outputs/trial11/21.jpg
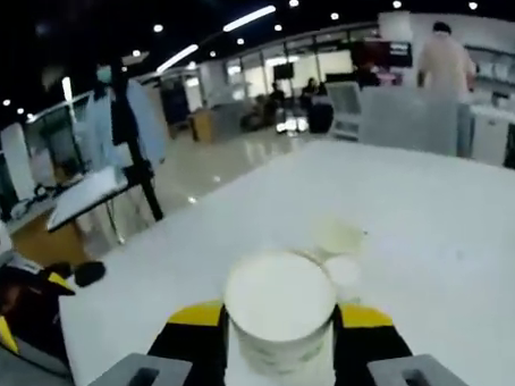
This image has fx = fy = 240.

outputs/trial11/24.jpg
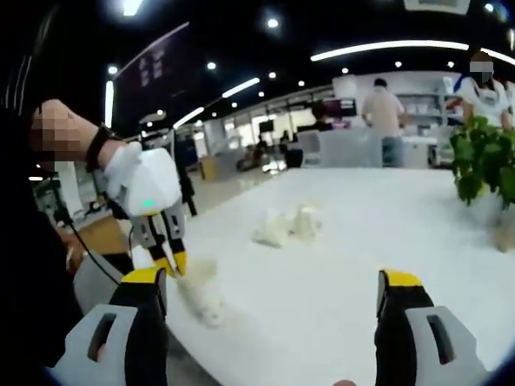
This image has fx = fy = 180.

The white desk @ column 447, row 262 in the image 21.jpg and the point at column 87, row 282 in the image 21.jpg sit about 755 millimetres from each other.
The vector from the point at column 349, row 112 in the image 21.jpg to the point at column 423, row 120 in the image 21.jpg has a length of 1377 millimetres.
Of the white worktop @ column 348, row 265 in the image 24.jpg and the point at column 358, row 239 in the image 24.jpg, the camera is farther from the point at column 358, row 239 in the image 24.jpg.
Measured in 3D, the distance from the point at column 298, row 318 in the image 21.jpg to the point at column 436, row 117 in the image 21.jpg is 992 millimetres.
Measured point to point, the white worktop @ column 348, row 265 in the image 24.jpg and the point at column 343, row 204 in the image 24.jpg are 332 millimetres apart.
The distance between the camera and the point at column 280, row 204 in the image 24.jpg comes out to 754 millimetres.
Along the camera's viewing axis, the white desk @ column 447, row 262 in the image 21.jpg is 310 millimetres out.
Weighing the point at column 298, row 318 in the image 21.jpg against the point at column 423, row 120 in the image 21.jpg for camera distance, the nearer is the point at column 298, row 318 in the image 21.jpg.
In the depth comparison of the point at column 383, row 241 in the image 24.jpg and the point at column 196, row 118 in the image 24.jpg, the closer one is the point at column 383, row 241 in the image 24.jpg.
